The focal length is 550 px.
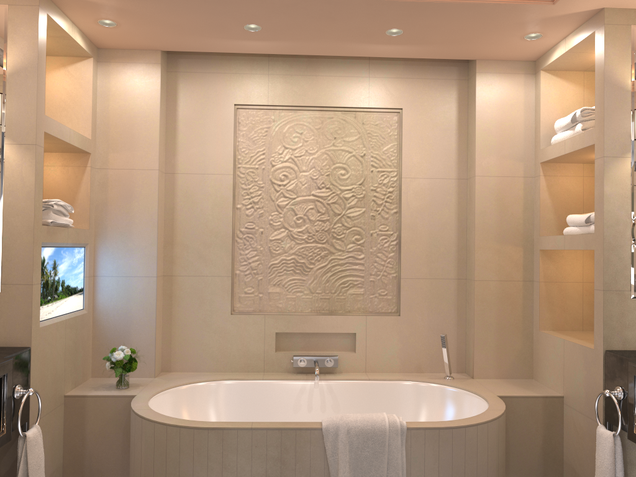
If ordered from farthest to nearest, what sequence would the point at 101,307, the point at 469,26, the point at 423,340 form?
the point at 423,340, the point at 101,307, the point at 469,26

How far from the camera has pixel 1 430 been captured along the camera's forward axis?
2177 millimetres

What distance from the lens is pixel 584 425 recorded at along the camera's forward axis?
9.11ft

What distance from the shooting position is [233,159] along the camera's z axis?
11.4 feet

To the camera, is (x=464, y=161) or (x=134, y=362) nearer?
(x=134, y=362)

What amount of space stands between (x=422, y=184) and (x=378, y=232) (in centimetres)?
41

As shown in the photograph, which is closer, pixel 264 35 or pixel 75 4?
pixel 75 4

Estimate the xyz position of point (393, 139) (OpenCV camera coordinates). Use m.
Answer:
(0.48, -0.64, 3.54)

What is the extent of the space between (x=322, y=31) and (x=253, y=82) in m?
0.67

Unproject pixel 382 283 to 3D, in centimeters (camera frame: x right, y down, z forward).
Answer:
(41, 29, 352)

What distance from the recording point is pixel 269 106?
350 cm

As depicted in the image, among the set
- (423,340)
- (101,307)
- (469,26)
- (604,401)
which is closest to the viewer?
(604,401)

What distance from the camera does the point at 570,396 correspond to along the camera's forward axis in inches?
115

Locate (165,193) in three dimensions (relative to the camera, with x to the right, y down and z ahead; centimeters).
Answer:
(-95, -28, 344)

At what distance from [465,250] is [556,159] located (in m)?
0.77

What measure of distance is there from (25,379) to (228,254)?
1.36 metres

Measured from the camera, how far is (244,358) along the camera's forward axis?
3.45 meters

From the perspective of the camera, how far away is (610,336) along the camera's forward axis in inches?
103

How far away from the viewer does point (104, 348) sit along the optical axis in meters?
3.26

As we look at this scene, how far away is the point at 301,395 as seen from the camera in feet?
10.7

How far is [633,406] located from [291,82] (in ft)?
8.36

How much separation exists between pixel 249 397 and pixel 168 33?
2129mm

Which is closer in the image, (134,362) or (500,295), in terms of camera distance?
(134,362)
